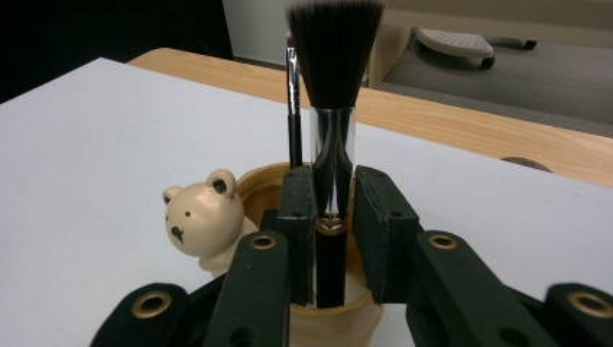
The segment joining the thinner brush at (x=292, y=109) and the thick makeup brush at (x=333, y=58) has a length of 6.4 cm.
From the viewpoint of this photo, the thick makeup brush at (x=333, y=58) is 7.6 cm away.
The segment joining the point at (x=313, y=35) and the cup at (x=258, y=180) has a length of 8.2 cm.
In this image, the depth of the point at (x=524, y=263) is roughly 18.4 cm.
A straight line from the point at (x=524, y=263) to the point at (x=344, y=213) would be 15.3 cm long.
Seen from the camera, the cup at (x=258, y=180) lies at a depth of 14.4 cm.
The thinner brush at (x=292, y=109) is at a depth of 13.9 cm.
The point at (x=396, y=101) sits 35.1 cm from the camera.
